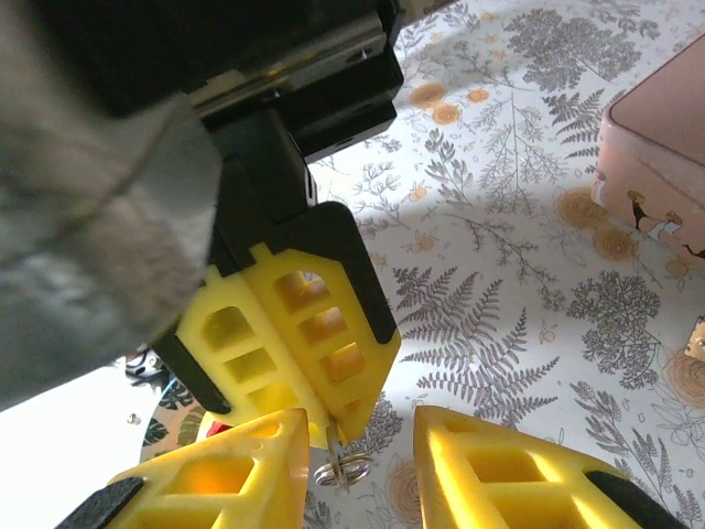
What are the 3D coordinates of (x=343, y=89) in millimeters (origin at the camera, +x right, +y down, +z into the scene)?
(-3, -41, 102)

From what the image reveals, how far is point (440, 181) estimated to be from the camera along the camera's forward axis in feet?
1.343

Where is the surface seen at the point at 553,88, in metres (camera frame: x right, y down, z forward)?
(0.197, -0.174, 0.424)

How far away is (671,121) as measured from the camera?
0.266 meters

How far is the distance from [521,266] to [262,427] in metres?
0.300

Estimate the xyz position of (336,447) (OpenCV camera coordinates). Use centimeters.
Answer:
(-0.5, 4.6, 10.7)

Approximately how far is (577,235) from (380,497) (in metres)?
0.245

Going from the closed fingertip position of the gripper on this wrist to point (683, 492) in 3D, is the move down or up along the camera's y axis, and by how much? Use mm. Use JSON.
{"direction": "down", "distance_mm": 93}

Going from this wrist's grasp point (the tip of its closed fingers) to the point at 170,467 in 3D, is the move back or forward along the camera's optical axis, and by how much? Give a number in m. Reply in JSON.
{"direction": "back", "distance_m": 0.027}

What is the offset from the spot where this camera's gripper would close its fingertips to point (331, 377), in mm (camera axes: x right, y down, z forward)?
(-7, -7, 14)

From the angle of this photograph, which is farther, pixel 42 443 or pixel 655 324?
pixel 42 443

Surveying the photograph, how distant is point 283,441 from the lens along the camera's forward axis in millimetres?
74

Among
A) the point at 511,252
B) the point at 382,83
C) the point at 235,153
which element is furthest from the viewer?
the point at 511,252

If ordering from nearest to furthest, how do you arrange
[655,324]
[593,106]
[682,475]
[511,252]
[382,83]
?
1. [382,83]
2. [682,475]
3. [655,324]
4. [511,252]
5. [593,106]

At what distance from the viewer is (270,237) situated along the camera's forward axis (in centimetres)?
8.6

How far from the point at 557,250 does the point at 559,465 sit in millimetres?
304

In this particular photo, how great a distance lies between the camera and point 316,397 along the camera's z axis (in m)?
0.107

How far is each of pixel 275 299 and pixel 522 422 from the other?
25.0cm

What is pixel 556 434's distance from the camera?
0.900 feet

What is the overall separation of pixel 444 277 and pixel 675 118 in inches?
7.33

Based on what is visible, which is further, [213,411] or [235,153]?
[213,411]

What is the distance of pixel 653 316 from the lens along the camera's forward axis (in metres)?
0.291

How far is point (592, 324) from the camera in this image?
0.988 feet

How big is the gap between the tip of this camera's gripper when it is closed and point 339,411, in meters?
0.019

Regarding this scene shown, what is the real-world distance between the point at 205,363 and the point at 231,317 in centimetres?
1.1

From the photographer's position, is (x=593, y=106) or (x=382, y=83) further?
(x=593, y=106)

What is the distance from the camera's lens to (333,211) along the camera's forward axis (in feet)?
0.285
